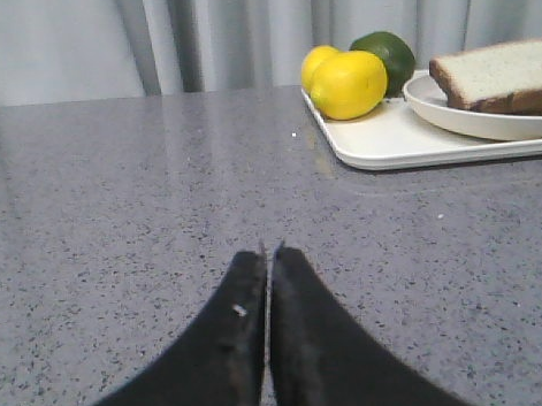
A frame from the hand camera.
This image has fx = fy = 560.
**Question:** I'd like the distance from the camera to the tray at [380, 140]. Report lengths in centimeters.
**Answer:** Maybe 47.9 cm.

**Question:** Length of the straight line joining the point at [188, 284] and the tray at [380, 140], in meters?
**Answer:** ~0.243 m

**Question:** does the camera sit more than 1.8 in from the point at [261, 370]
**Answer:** yes

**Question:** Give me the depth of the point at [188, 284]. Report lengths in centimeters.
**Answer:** About 30.3 cm.

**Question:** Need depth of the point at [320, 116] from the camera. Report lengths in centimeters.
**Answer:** The camera is 55.1 cm from the point at [320, 116].

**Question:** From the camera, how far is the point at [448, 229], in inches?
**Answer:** It's 13.0 in away.

